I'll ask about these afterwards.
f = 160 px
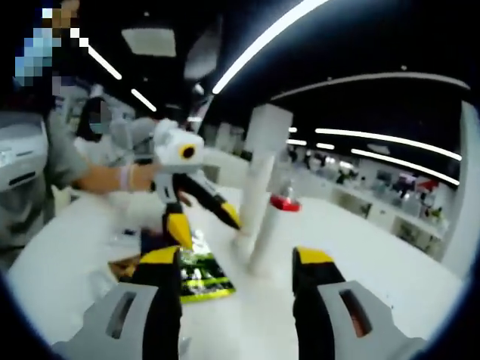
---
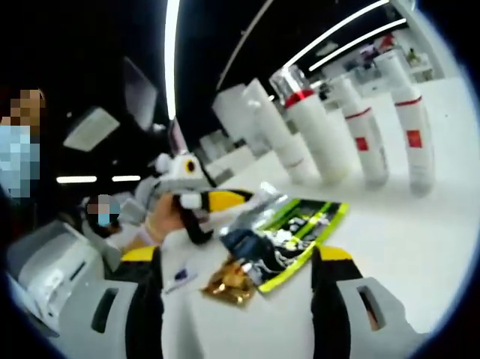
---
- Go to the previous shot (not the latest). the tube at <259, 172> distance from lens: 26.7 cm
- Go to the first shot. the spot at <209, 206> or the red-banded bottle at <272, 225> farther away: the spot at <209, 206>
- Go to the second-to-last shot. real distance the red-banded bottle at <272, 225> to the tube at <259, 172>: 9.6 cm
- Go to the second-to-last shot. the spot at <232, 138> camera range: 516.4 cm
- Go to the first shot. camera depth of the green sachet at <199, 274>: 19.4 cm
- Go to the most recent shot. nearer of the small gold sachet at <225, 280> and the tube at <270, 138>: the small gold sachet
